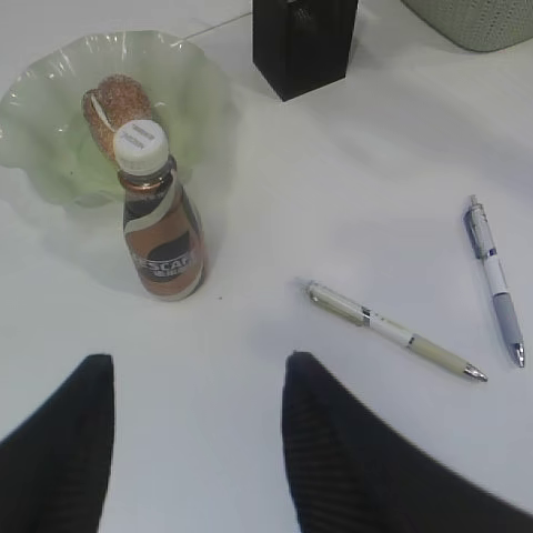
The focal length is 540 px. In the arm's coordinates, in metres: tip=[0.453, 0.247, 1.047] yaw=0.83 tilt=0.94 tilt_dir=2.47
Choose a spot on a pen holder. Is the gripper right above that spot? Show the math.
Pen holder: pixel (301, 36)
Spot straight below the gripper: (231, 529)
Error right in the picture ≈ 0.077 m
Error up in the picture ≈ 0.386 m
Picture right, in the arm's axes = (cos(yaw), sin(yaw)) = (cos(0.83), sin(0.83)) = (0.675, 0.738)
Picture up, in the arm's axes = (-sin(yaw), cos(yaw)) = (-0.738, 0.675)
Move = error right × picture right + error up × picture up = 0.077 × (0.675, 0.738) + 0.386 × (-0.738, 0.675) = (-0.233, 0.317) m
Goal = tip + move = (0.453, 0.247) + (-0.233, 0.317) = (0.220, 0.564) m
Distance to move = √((-0.233)² + 0.317²) = 0.393 m
Lined up (within 0.02 m)? 0.393 ≥ 0.02, so no
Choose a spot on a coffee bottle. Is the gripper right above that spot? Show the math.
Coffee bottle: pixel (160, 222)
Spot straight below the gripper: (231, 529)
Error right in the picture ≈ -0.038 m
Error up in the picture ≈ 0.167 m
Picture right, in the arm's axes = (cos(yaw), sin(yaw)) = (cos(0.83), sin(0.83)) = (0.675, 0.738)
Picture up, in the arm's axes = (-sin(yaw), cos(yaw)) = (-0.738, 0.675)
Move = error right × picture right + error up × picture up = -0.038 × (0.675, 0.738) + 0.167 × (-0.738, 0.675) = (-0.149, 0.085) m
Goal = tip + move = (0.453, 0.247) + (-0.149, 0.085) = (0.304, 0.332) m
Distance to move = √((-0.149)² + 0.085²) = 0.172 m
Lined up (within 0.02 m)? 0.172 ≥ 0.02, so no
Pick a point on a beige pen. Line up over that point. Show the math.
Beige pen: pixel (323, 297)
Spot straight below the gripper: (231, 529)
Error right in the picture ≈ 0.076 m
Error up in the picture ≈ 0.157 m
Picture right, in the arm's axes = (cos(yaw), sin(yaw)) = (cos(0.83), sin(0.83)) = (0.675, 0.738)
Picture up, in the arm's axes = (-sin(yaw), cos(yaw)) = (-0.738, 0.675)
Move = error right × picture right + error up × picture up = 0.076 × (0.675, 0.738) + 0.157 × (-0.738, 0.675) = (-0.065, 0.162) m
Goal = tip + move = (0.453, 0.247) + (-0.065, 0.162) = (0.388, 0.409) m
Distance to move = √((-0.065)² + 0.162²) = 0.175 m
Lined up before the move (within 0.02 m)? 0.175 ≥ 0.02, so no
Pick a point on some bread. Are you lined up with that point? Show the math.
Bread: pixel (118, 102)
Spot straight below the gripper: (231, 529)
Error right in the picture ≈ -0.087 m
Error up in the picture ≈ 0.328 m
Picture right, in the arm's axes = (cos(yaw), sin(yaw)) = (cos(0.83), sin(0.83)) = (0.675, 0.738)
Picture up, in the arm's axes = (-sin(yaw), cos(yaw)) = (-0.738, 0.675)
Move = error right × picture right + error up × picture up = -0.087 × (0.675, 0.738) + 0.328 × (-0.738, 0.675) = (-0.301, 0.157) m
Goal = tip + move = (0.453, 0.247) + (-0.301, 0.157) = (0.152, 0.404) m
Distance to move = √((-0.301)² + 0.157²) = 0.339 m
Lined up (within 0.02 m)? 0.339 ≥ 0.02, so no
